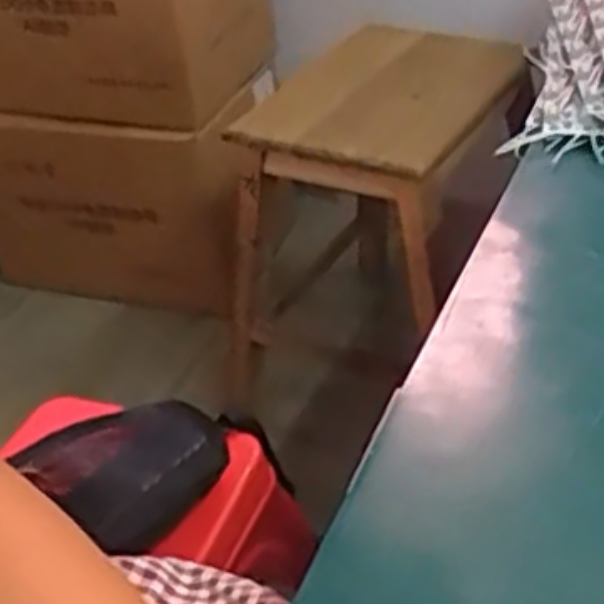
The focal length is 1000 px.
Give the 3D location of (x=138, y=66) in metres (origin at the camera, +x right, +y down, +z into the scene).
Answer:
(-0.240, -0.346, 1.445)

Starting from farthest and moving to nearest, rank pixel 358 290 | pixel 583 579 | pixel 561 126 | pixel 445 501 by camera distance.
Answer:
pixel 358 290, pixel 561 126, pixel 445 501, pixel 583 579

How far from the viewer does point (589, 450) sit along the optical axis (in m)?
0.45

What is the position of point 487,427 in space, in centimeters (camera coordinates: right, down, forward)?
(8.7, 5.8, 46.8)

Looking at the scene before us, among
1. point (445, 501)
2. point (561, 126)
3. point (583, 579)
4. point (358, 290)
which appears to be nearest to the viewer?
point (583, 579)

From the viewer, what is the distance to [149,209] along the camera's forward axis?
1.56m

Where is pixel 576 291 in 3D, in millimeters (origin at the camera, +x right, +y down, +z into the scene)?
(148, -6, 535)

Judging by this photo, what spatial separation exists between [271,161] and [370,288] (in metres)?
0.53

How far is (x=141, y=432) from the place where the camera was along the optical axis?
895mm

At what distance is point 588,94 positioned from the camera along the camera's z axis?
2.216ft

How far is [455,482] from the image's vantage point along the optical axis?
0.44 m

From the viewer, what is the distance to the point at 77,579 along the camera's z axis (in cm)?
33.0

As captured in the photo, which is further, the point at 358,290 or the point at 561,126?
the point at 358,290

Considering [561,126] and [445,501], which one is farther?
[561,126]

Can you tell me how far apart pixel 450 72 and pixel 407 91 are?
6.5cm

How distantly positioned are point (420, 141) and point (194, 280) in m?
0.45

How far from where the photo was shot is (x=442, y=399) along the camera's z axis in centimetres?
48.0

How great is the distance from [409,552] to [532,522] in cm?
5.4

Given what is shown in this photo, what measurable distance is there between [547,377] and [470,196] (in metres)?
0.97

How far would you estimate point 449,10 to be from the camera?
70.57 inches

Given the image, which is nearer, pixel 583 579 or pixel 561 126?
pixel 583 579

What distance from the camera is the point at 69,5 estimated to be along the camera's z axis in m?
1.43

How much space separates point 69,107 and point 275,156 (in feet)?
1.60
